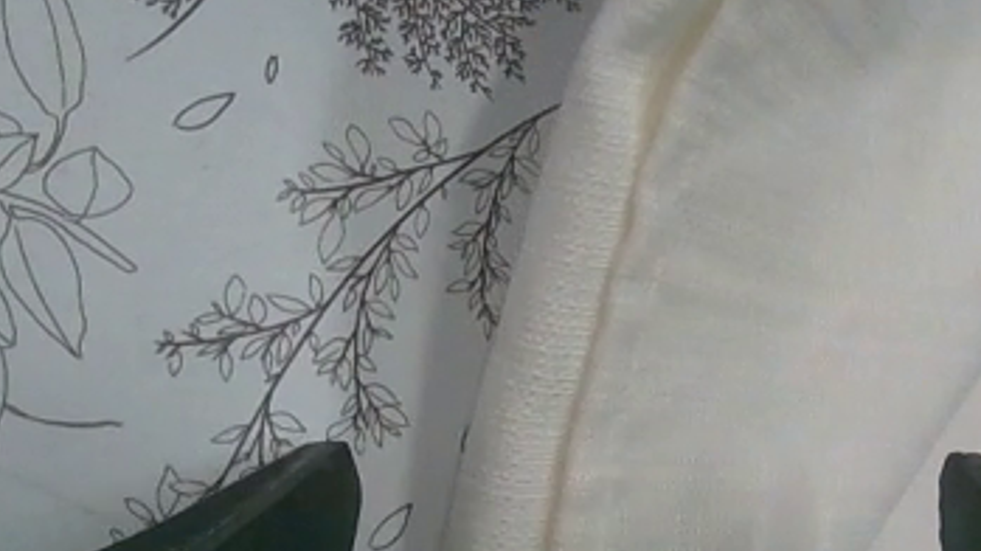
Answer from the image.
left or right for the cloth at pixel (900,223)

right

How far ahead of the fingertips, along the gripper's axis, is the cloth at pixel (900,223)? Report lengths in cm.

~6.9 cm

